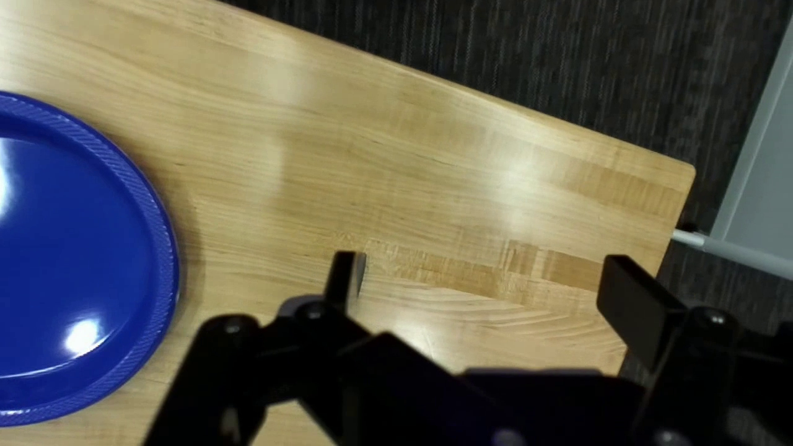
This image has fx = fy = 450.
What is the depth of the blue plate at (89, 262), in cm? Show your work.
Physical size ≈ 19.0 cm
Edges: (89, 127), (89, 404)
Size in the image = 404 - 127 = 277 px
Depth = focal length · physical size / size in the image = 450 · 19.0 / 277 = 30.9 cm
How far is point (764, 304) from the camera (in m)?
1.769
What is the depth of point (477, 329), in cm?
38.4
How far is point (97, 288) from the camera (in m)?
0.322
